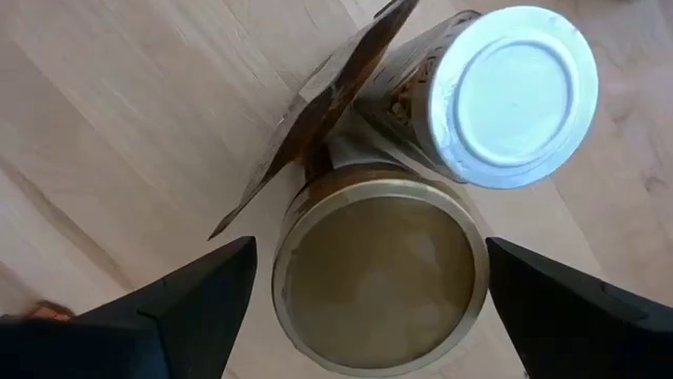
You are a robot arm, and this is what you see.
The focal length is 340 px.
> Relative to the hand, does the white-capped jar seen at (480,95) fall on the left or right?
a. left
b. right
b
